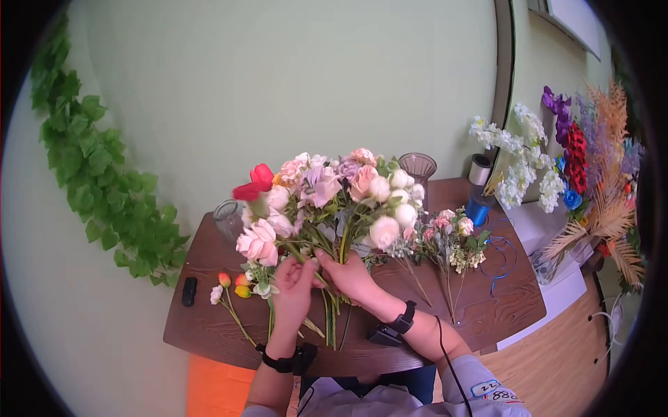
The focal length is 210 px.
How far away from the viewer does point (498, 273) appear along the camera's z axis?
0.43 m

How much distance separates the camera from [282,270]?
34.8cm

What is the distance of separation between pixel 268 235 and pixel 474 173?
754mm

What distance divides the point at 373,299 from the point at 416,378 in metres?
0.41

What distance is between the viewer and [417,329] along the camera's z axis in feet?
1.00

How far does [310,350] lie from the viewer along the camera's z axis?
332mm

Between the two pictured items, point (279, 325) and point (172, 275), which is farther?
point (172, 275)

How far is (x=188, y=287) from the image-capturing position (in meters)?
0.57

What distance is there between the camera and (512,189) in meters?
0.48

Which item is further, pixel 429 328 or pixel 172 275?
pixel 172 275

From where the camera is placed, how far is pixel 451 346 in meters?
0.28

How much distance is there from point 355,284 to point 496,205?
0.60 metres

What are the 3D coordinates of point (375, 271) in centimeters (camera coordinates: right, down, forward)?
(13.1, 17.8, 54.8)

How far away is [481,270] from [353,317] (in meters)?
0.37

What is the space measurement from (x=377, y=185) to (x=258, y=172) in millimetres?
188

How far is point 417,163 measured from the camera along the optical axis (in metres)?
0.52

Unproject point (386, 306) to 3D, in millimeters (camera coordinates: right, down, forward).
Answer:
(102, 172, 326)

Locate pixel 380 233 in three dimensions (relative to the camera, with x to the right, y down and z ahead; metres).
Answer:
(0.058, 0.030, 0.226)

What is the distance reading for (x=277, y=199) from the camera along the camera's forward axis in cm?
27.6

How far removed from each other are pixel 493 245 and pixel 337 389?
0.62 metres
